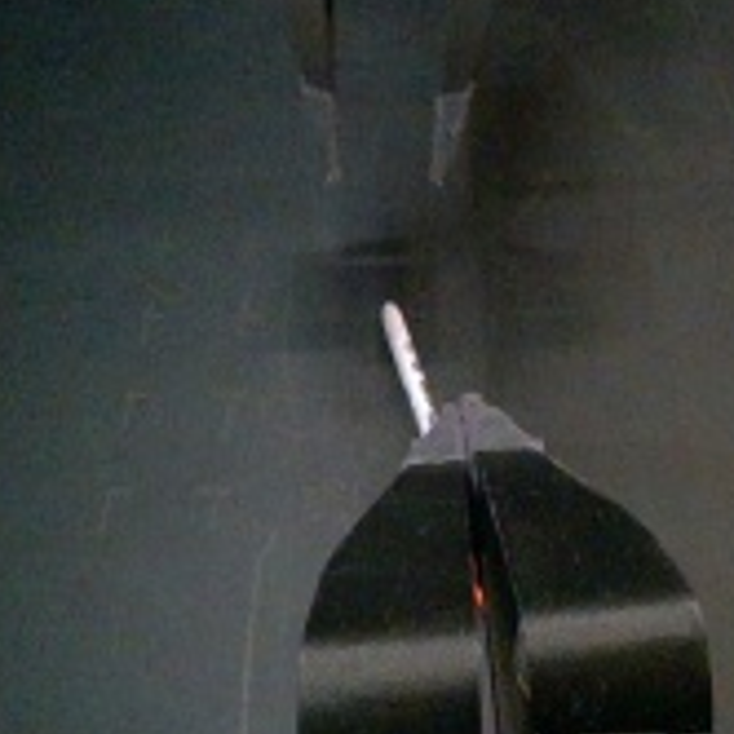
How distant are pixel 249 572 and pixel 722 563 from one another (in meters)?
0.20

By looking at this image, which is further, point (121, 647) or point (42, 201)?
point (42, 201)

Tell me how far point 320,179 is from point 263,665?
8.53 inches

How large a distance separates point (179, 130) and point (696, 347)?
32.0 centimetres

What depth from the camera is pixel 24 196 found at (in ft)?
1.39

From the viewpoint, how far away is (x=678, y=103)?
429 mm

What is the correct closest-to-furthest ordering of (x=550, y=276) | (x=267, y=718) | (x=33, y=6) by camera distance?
(x=267, y=718) → (x=550, y=276) → (x=33, y=6)

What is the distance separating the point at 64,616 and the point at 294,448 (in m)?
0.11

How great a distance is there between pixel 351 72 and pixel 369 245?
0.411 feet

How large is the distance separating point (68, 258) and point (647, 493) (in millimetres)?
317

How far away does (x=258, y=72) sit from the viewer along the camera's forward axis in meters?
0.46

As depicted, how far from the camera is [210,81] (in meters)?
0.46

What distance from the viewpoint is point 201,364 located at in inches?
14.00

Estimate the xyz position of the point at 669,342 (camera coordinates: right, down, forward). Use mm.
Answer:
(154, -9, 338)

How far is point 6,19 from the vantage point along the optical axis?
516 millimetres

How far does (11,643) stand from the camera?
0.30 meters

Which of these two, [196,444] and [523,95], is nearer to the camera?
[196,444]

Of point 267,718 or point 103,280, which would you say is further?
point 103,280

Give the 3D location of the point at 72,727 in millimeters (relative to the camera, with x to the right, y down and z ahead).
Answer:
(-110, 102, 279)

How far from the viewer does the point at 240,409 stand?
0.34m

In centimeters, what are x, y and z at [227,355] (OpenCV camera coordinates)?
(-6.9, -0.5, 35.6)

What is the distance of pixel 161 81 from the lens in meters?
0.47

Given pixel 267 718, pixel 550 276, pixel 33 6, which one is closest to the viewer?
pixel 267 718
